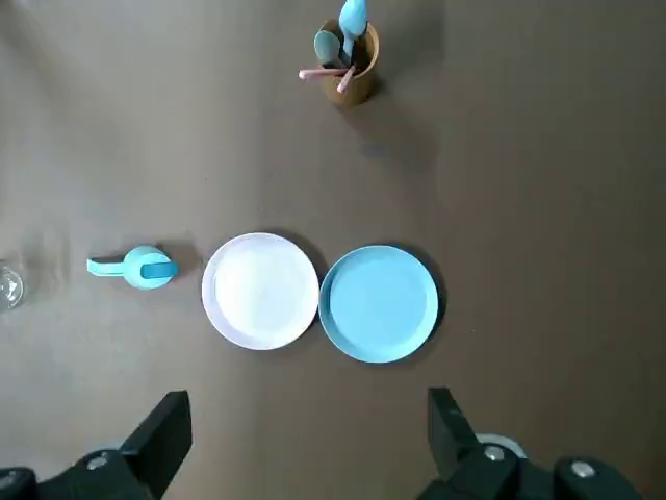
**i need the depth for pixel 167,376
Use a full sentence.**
As far as I can tell, pixel 167,376 is 66.2 cm from the camera.

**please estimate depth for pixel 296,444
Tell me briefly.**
The range from the camera to pixel 296,444 is 66.3 cm.

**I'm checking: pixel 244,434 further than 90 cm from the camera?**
no

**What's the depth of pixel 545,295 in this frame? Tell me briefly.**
The scene depth at pixel 545,295 is 62.7 cm.

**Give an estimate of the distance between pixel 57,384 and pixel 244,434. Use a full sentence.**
A string stretched from pixel 57,384 to pixel 244,434 would measure 32.4 cm.

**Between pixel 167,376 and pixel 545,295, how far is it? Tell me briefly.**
The distance from pixel 545,295 to pixel 167,376 is 62.4 cm.

